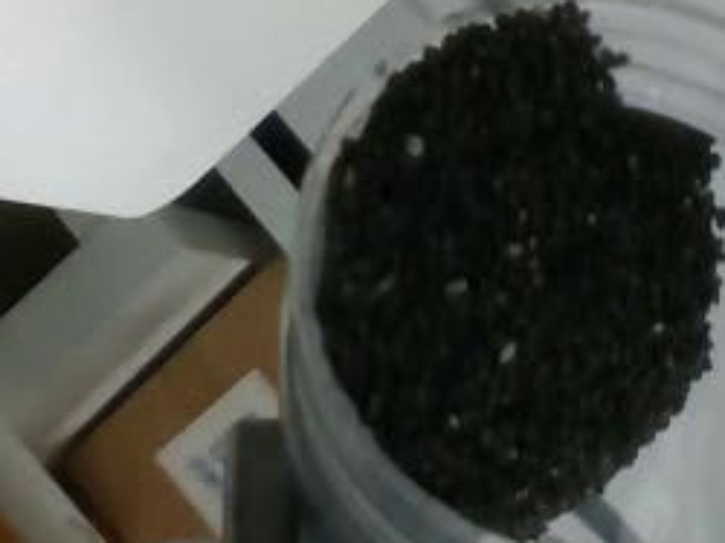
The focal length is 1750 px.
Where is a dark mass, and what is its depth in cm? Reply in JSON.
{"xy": [517, 268], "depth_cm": 18.5}
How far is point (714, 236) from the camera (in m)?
0.191
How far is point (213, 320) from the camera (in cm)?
128.8
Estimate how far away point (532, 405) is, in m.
0.187
